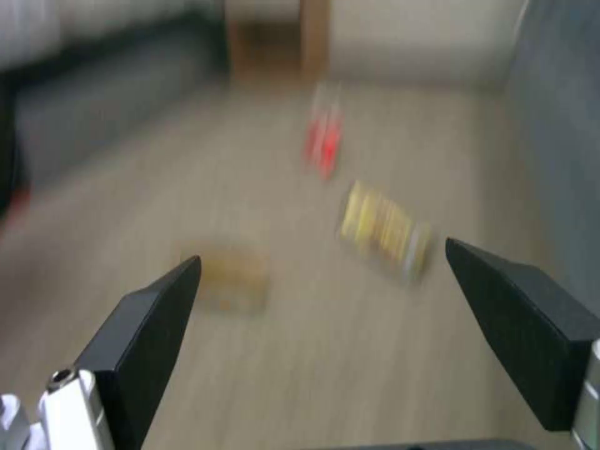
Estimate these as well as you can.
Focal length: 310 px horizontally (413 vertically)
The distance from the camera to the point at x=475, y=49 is 1309 mm.
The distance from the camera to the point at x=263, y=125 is 961 mm.
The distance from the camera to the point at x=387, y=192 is 676 mm.
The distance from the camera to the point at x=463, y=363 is 410 mm.
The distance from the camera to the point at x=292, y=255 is 570 mm.
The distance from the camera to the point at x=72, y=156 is 919 mm.
